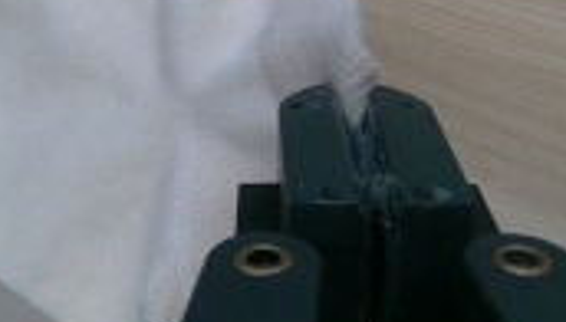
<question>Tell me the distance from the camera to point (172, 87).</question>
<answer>0.132 m</answer>
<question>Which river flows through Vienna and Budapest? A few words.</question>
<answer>The Danube</answer>
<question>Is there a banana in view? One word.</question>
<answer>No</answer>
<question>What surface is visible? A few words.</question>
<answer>A light wood-grain surface</answer>
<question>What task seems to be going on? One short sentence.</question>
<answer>A gripper is grasping a piece of white fabric.</answer>
